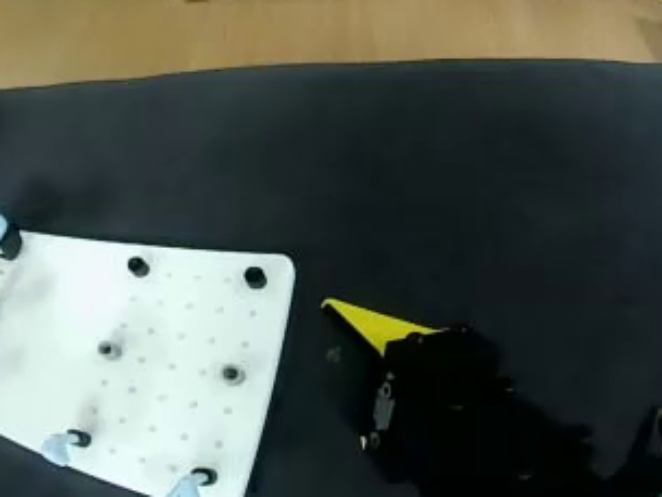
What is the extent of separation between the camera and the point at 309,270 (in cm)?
28.9

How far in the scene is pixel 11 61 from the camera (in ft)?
5.59

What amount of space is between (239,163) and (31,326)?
196mm

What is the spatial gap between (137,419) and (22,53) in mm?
2283

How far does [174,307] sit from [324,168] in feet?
0.46

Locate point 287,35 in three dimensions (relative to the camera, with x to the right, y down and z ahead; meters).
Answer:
(-0.129, -0.761, 1.538)

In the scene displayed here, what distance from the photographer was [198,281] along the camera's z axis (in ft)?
0.94

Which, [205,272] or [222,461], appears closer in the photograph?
[222,461]

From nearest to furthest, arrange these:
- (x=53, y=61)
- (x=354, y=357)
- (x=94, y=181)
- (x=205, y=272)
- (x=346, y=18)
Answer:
(x=354, y=357) → (x=205, y=272) → (x=94, y=181) → (x=346, y=18) → (x=53, y=61)

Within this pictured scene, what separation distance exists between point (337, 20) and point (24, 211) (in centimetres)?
148.9

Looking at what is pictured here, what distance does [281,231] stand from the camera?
0.30m

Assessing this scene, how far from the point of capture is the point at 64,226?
0.32 metres

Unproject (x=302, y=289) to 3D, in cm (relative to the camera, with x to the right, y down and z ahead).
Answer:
(-1.7, 2.5, 28.3)

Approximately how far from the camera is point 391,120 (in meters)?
0.34

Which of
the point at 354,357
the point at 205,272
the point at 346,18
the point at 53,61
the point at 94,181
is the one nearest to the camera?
the point at 354,357

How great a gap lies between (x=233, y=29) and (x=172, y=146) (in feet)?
4.84

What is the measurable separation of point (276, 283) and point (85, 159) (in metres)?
0.21

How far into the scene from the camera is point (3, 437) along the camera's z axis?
0.776ft

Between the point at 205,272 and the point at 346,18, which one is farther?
the point at 346,18

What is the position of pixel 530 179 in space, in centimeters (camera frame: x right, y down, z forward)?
(14.4, -3.9, 30.2)

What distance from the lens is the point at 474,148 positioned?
1.045 feet

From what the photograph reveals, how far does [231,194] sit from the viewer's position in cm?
32.0

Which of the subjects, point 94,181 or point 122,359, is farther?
point 94,181
